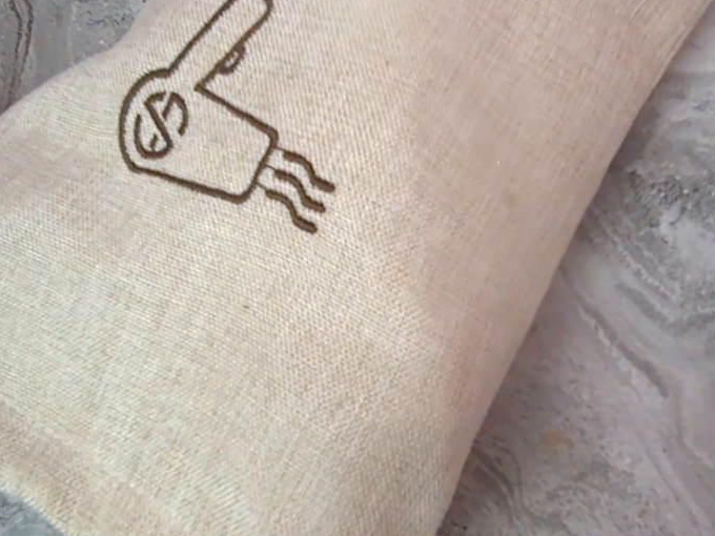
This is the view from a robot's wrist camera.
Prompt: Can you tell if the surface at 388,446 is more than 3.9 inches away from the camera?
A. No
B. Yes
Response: B.

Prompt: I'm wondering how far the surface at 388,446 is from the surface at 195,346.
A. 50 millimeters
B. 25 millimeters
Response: A.

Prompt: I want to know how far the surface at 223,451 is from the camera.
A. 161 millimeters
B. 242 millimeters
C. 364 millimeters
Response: A.

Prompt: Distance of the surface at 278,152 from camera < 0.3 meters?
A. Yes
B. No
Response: A.

